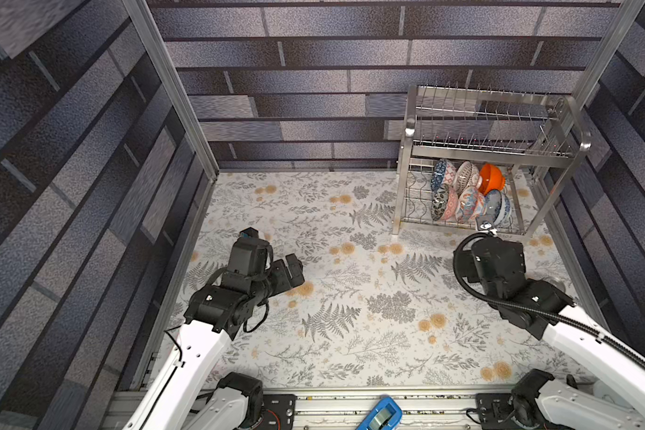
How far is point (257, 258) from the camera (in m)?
0.59
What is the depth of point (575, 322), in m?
0.51
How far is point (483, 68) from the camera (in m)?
0.98
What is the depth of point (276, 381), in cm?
80.4
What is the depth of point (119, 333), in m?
0.79
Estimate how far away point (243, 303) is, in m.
0.53
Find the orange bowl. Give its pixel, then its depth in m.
(491, 178), 1.062 m
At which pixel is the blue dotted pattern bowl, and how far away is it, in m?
(440, 169), 1.161 m
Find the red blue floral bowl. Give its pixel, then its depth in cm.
(470, 207), 107.9 cm
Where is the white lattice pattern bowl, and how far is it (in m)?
(463, 174), 1.158 m
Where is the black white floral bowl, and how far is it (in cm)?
(438, 197), 109.4 cm
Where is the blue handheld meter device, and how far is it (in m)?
(383, 417), 0.702 m
